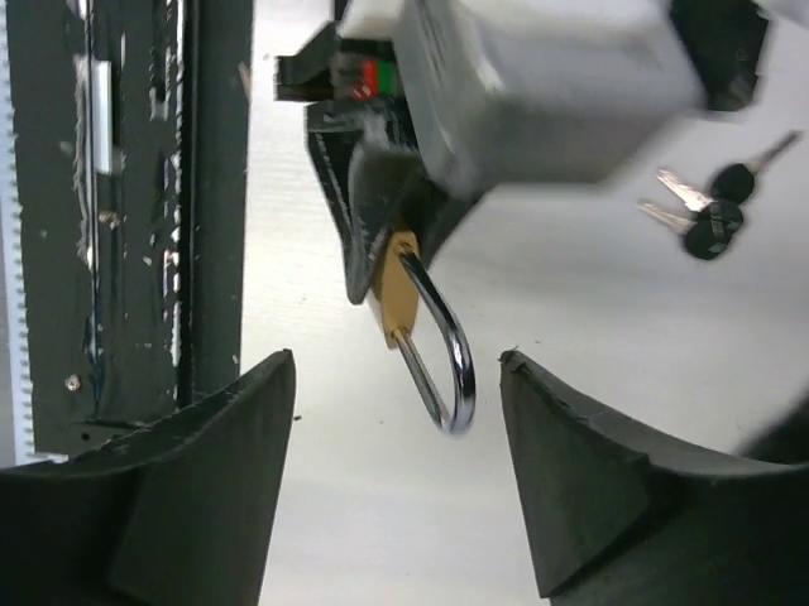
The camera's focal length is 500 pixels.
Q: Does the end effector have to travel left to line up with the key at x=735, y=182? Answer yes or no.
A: No.
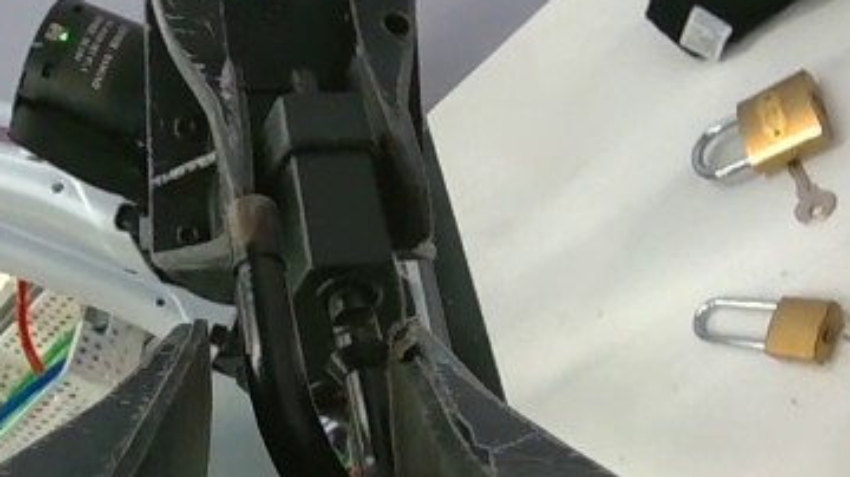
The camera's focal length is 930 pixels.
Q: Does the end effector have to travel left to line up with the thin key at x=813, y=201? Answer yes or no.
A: No.
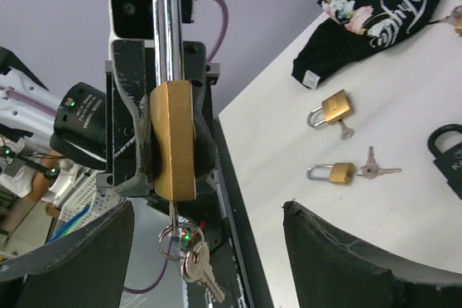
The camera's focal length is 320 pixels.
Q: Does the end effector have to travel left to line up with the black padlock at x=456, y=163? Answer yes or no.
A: No.
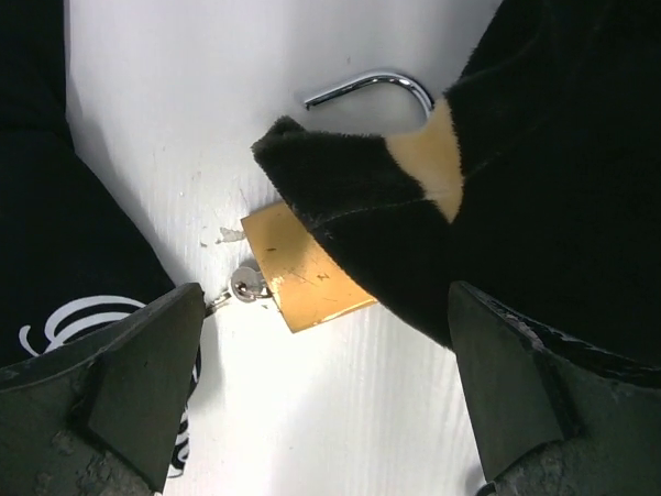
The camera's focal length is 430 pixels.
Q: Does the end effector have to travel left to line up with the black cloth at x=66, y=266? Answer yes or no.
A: Yes.
